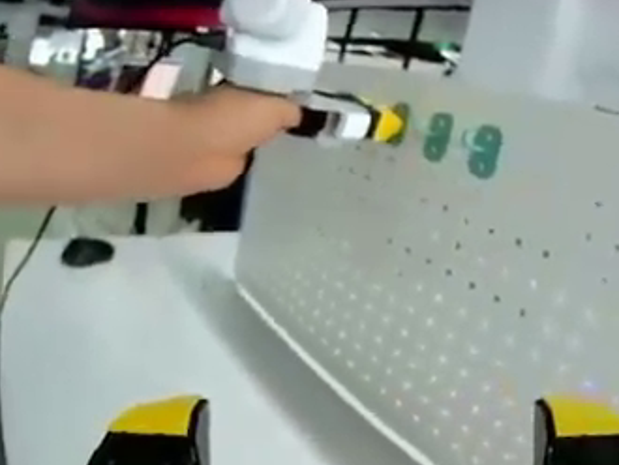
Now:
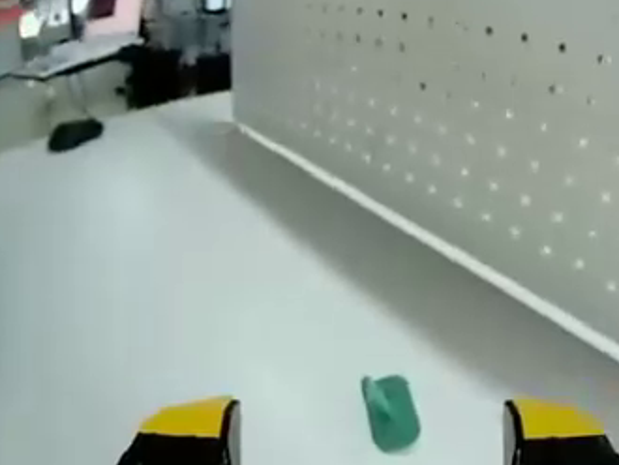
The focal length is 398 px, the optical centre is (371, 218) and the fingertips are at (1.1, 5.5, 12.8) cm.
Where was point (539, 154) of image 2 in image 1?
[503, 356]
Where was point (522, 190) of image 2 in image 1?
[485, 381]
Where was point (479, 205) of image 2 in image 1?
[440, 406]
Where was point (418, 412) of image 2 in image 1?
out of view
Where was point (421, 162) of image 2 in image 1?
[401, 362]
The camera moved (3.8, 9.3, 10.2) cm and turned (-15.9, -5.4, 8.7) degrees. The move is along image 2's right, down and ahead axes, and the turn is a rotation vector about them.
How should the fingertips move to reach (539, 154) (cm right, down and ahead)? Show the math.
In image 1: (503, 356)
Lens distortion: too large to triangulate
Depth by eye ~ 23.4 cm
Right of the camera ~ 10.7 cm
Down from the camera ~ -4.1 cm
Offset = (right, down, depth) - fingertips = (10.7, -4.1, 23.4) - (1.1, 5.5, 12.8) = (9.6, -9.6, 10.6) cm
Would the fingertips close on that exact spot? no
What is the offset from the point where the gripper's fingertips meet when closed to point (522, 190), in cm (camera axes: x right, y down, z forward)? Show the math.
In image 1: (485, 381)
Lens distortion: too large to triangulate
Depth by eye ~ 25.1 cm
Right of the camera ~ 10.1 cm
Down from the camera ~ -1.9 cm
Offset = (right, down, depth) - fingertips = (10.1, -1.9, 25.1) - (1.1, 5.5, 12.8) = (9.0, -7.4, 12.3) cm
Would the fingertips close on that exact spot? no
